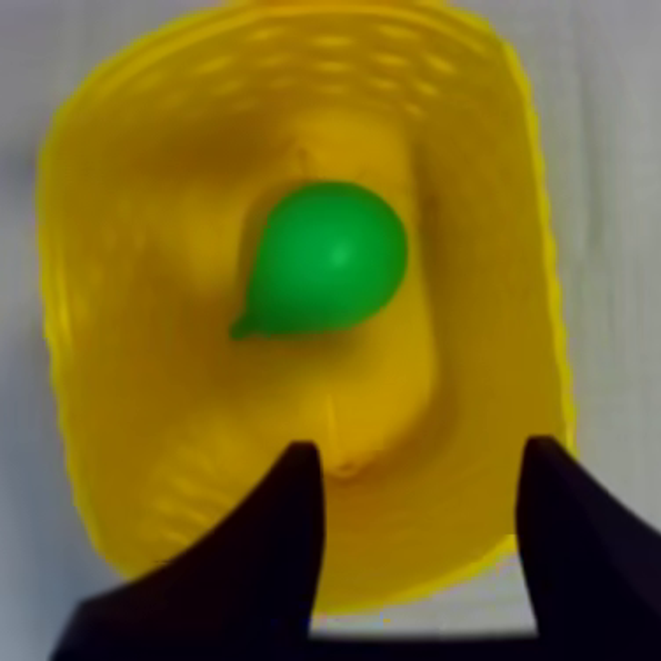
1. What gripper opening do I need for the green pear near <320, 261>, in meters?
0.068 meters
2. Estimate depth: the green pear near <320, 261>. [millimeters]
280 millimeters
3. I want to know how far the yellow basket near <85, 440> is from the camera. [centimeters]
24.2 centimeters
